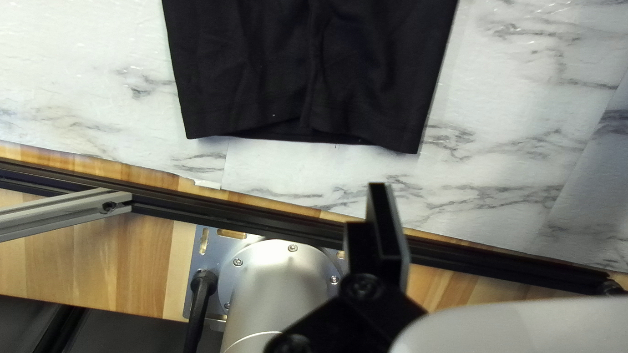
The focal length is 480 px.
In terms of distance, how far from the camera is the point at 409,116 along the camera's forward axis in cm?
39.6

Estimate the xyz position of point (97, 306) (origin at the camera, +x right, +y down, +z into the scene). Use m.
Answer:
(-0.226, 0.136, 0.502)

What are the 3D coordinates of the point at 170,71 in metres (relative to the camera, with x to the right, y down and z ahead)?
(-0.115, -0.084, 0.389)

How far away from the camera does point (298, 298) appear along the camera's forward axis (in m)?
0.393

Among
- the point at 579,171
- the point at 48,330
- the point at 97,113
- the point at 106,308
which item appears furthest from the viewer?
the point at 48,330

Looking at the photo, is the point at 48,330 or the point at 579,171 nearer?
the point at 579,171

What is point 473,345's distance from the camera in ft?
0.236

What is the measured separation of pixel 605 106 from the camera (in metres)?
0.408

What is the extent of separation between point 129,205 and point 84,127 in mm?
75

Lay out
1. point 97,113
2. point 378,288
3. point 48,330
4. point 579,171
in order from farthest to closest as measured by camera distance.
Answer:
point 48,330 → point 579,171 → point 97,113 → point 378,288

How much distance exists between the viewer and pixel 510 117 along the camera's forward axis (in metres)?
0.411

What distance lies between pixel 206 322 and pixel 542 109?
384 mm

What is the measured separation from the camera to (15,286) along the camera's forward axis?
0.488m

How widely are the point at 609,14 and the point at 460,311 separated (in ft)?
1.281

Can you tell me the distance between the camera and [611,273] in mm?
491

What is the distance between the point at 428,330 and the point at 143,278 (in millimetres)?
461

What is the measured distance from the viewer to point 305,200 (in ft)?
1.453

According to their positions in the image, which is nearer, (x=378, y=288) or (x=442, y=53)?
(x=378, y=288)

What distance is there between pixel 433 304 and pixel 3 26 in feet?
1.525

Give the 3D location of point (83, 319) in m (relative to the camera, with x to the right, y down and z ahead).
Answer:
(-0.444, 0.277, 0.925)

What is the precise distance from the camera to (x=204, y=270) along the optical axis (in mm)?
475

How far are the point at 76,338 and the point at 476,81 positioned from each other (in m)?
0.845

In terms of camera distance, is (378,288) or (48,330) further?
(48,330)
